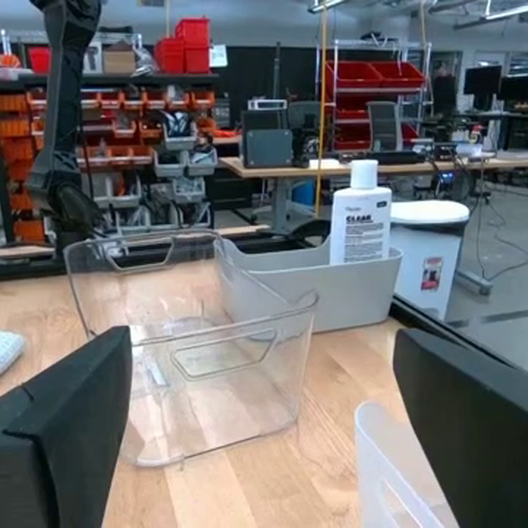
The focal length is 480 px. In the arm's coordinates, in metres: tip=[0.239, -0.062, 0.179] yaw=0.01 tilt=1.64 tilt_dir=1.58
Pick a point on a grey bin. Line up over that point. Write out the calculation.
Grey bin: at (355, 286)
Where the gripper would land: below the picture
Offset right in the picture ~ 0.135 m
Offset up in the picture ~ 0.403 m
Picture right, in the arm's axes = (cos(yaw), sin(yaw)) = (cos(0.01), sin(0.01)) = (1.000, 0.010)
Picture up, in the arm's axes = (-sin(yaw), cos(yaw)) = (-0.010, 1.000)
Move = offset right * picture right + offset up * picture up = 0.135 * (1.000, 0.010) + 0.403 * (-0.010, 1.000) = (0.131, 0.404) m
New position = tip + move = (0.239, -0.062) + (0.131, 0.404) = (0.370, 0.342) m
Distance to move = sqrt(0.131**2 + 0.404**2) = 0.425 m
Already lined up (within 0.02 m)? 0.425 >= 0.02, so no
